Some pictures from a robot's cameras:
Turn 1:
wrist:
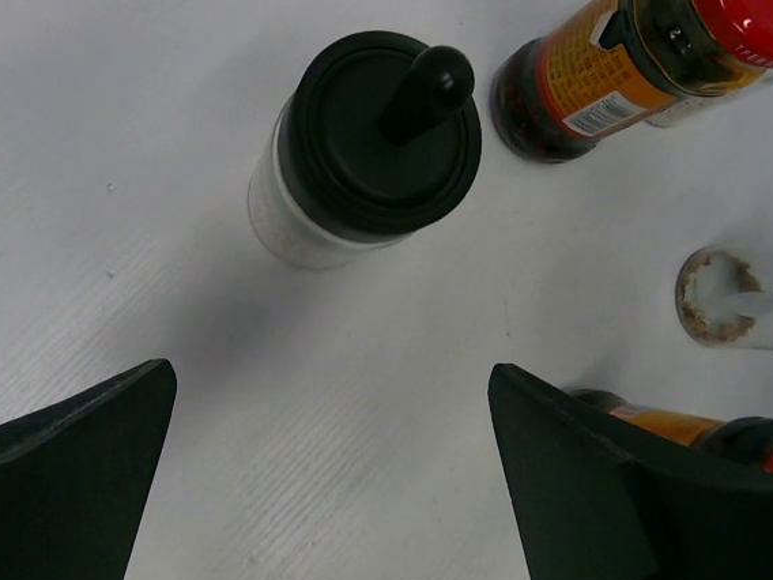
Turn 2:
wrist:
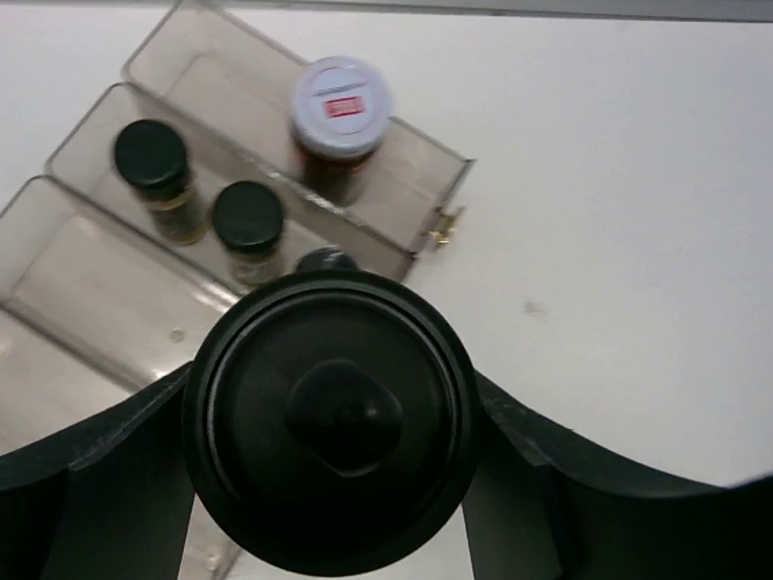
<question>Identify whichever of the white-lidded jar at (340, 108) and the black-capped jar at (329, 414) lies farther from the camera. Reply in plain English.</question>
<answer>Of the white-lidded jar at (340, 108) and the black-capped jar at (329, 414), the one with the larger depth is the white-lidded jar.</answer>
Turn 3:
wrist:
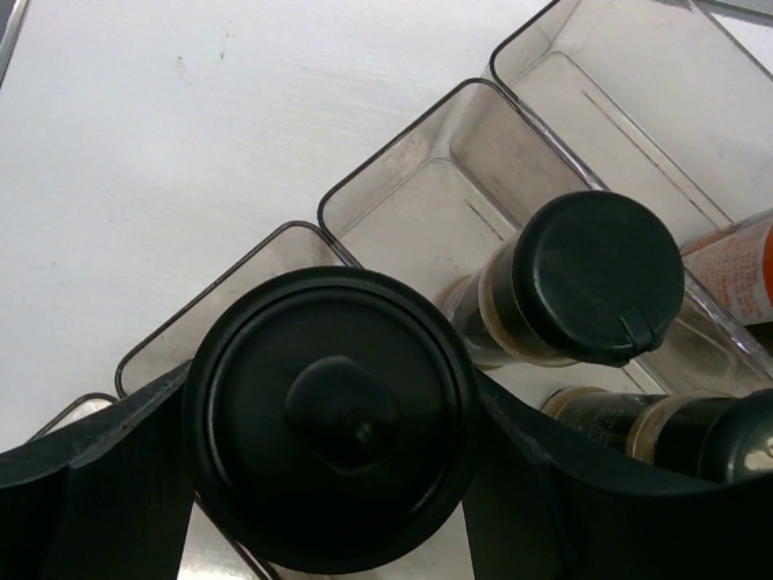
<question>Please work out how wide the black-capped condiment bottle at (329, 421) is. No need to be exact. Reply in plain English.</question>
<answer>Side to side, the width of the black-capped condiment bottle at (329, 421) is about 6 cm.</answer>
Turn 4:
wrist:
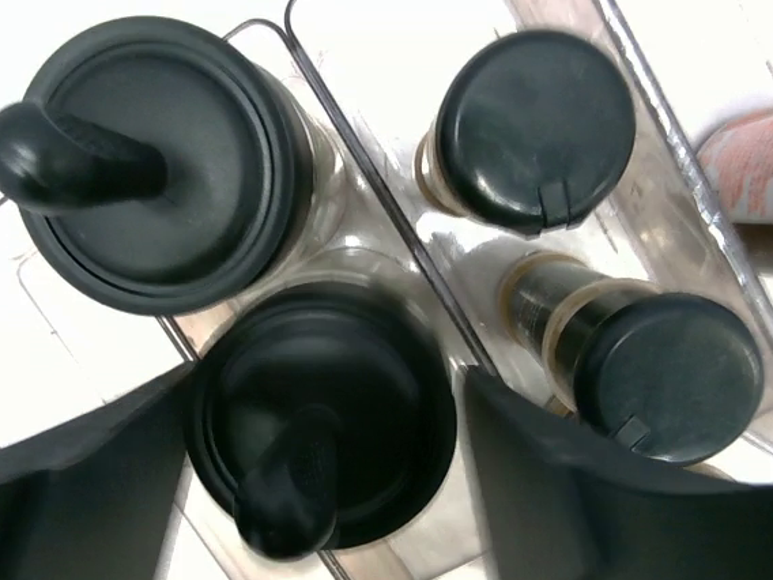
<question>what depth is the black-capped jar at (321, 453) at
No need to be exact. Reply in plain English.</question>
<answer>From the lens, the black-capped jar at (321, 453) is about 10 cm away.</answer>
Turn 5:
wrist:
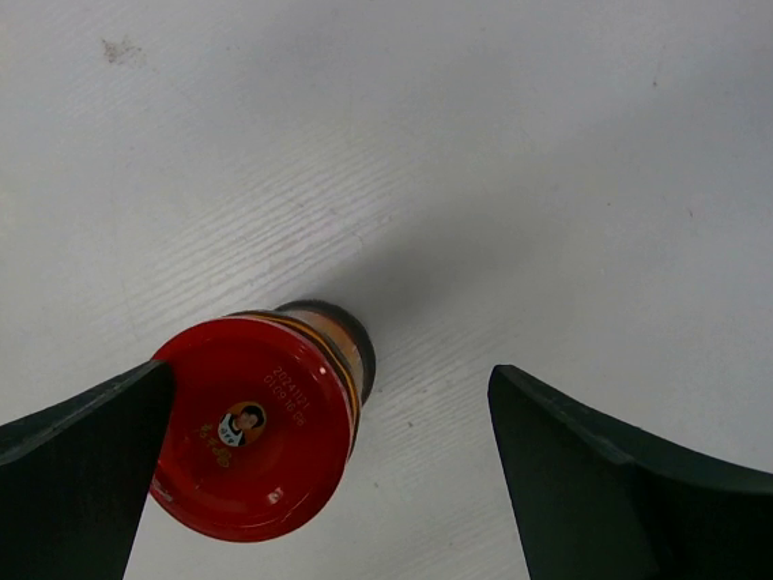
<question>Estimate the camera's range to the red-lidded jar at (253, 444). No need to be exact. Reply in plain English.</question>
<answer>The depth at the red-lidded jar at (253, 444) is 15 cm.</answer>
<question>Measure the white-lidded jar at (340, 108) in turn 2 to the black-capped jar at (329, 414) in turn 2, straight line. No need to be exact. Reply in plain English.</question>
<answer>A straight line from the white-lidded jar at (340, 108) in turn 2 to the black-capped jar at (329, 414) in turn 2 would be 27 cm long.</answer>
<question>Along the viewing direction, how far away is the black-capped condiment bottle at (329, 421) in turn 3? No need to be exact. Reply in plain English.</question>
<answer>The distance between the camera and the black-capped condiment bottle at (329, 421) in turn 3 comes out to 8 cm.</answer>
